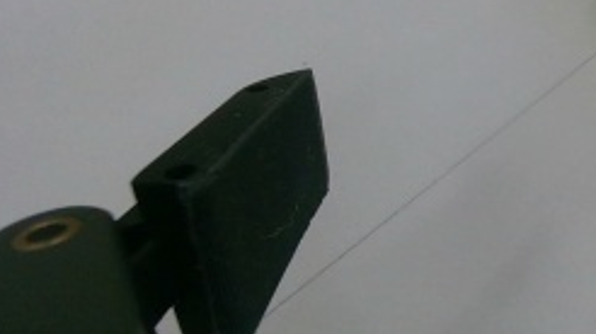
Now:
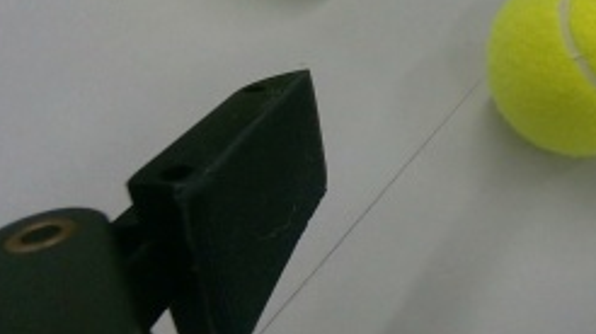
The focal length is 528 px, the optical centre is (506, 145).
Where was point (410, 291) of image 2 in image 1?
out of view
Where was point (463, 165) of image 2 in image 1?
out of view
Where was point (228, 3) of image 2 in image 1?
out of view
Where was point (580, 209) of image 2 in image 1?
out of view
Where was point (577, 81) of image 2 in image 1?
out of view
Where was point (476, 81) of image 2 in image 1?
out of view
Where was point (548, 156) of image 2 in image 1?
out of view
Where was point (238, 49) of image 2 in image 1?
out of view
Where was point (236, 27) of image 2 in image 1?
out of view
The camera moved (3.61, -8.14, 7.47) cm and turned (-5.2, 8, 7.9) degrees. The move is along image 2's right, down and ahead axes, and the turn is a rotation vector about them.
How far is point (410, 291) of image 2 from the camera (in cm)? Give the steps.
Match in image 1: out of view, so can't triangulate
Depth: about 16.8 cm
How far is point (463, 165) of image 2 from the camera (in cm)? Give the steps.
Match in image 1: out of view, so can't triangulate
Depth: about 19.6 cm
